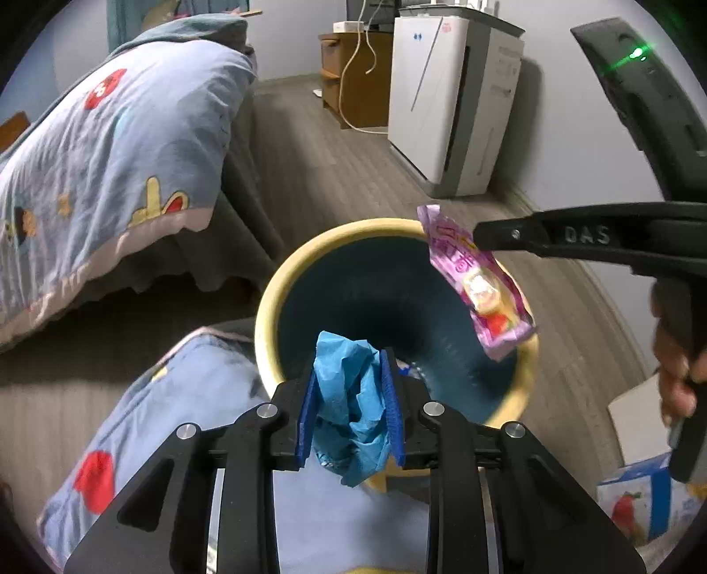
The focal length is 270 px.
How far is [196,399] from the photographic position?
0.666ft

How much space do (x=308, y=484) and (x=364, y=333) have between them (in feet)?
0.90

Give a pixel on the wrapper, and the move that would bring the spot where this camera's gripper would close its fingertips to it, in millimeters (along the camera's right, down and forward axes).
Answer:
(477, 282), offset (81, -41, 34)

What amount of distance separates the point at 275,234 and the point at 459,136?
1.831ft

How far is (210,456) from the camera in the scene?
0.203 feet

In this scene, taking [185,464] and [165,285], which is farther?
[165,285]

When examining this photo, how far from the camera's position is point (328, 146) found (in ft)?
3.31

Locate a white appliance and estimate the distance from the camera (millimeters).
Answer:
(451, 96), 524 millimeters

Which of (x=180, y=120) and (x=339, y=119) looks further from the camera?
(x=339, y=119)

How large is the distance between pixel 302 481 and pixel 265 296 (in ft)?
0.54

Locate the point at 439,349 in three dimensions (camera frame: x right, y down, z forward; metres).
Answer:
(0.135, 0.090, 0.410)

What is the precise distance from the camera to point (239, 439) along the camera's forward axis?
0.06 metres

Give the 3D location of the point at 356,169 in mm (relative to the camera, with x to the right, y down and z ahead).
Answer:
(11, -428, 883)

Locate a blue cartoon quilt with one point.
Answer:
(102, 146)

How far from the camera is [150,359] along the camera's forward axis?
45.9 centimetres

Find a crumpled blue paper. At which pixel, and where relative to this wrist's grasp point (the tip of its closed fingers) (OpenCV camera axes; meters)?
(354, 406), offset (0.001, 0.012, -0.026)

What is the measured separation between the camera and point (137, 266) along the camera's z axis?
33.9 cm

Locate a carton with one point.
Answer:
[641, 499]

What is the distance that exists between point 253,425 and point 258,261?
16.27 inches

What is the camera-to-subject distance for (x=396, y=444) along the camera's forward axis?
7.1 centimetres

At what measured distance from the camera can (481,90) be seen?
505 mm

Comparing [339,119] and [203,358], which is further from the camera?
[339,119]
